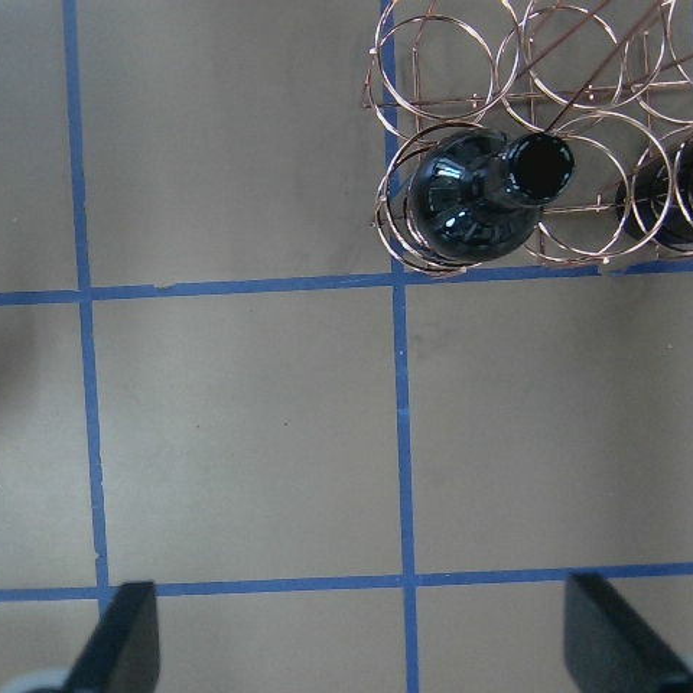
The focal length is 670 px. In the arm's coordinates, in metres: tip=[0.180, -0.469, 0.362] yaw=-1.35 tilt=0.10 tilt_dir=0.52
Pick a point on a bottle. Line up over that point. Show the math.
Bottle: at (481, 188)
Spot straight below the gripper: (337, 419)
Error right in the image ≈ 0.067 m
Error up in the image ≈ 0.131 m
Image right, in the arm's axes = (cos(yaw), sin(yaw)) = (cos(-1.35), sin(-1.35)) = (0.219, -0.976)
Image up, in the arm's axes = (-sin(yaw), cos(yaw)) = (0.976, 0.219)
Move = error right * image right + error up * image up = 0.067 * (0.219, -0.976) + 0.131 * (0.976, 0.219) = (0.143, -0.037) m
Goal = tip + move = (0.180, -0.469) + (0.143, -0.037) = (0.323, -0.506) m
Distance to move = sqrt(0.143^2 + (-0.037)^2) = 0.148 m
Lined up to begin with (within 0.02 m)? 0.148 >= 0.02, so no
